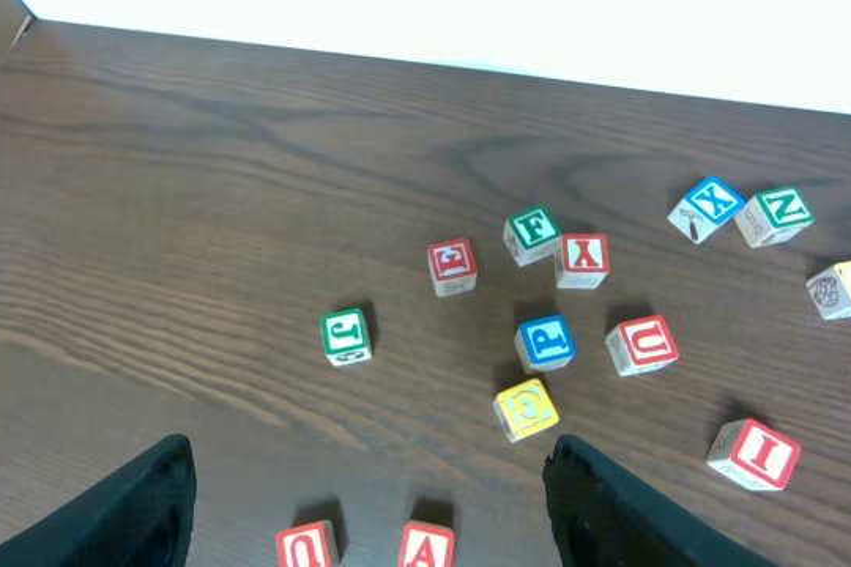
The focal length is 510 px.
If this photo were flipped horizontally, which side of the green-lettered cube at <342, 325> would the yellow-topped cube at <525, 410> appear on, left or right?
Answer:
left
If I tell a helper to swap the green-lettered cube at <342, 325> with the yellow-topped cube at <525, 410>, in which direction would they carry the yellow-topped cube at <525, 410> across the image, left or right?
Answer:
left
